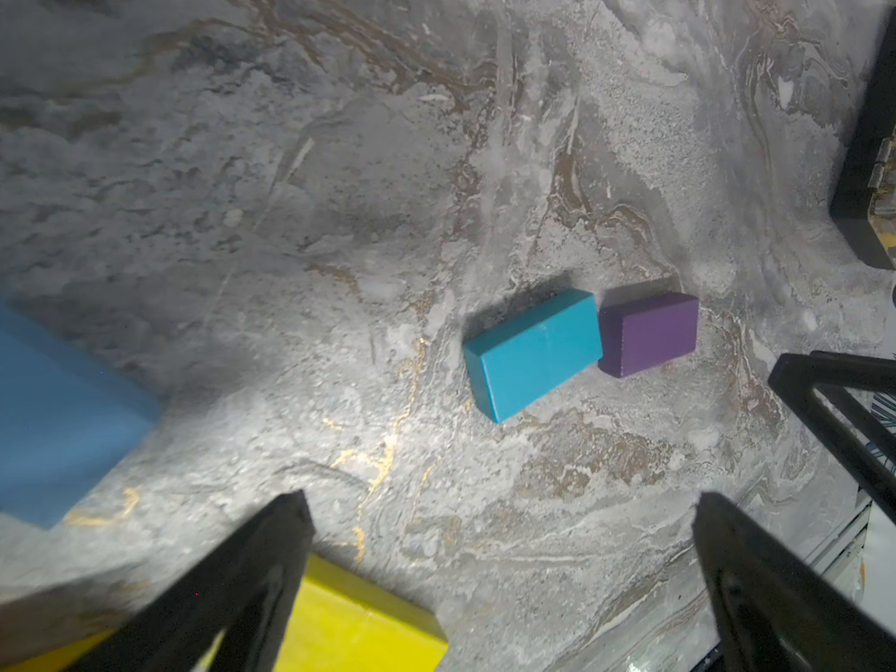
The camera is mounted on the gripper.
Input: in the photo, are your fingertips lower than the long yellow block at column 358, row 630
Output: no
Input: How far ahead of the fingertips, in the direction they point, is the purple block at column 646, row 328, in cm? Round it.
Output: 10
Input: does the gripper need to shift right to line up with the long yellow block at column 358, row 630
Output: no
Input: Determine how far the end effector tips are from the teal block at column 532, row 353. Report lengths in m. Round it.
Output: 0.07
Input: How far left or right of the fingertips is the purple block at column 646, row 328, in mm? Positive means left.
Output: -70
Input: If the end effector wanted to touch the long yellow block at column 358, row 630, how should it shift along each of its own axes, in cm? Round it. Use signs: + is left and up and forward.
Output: (5, -7, 1)
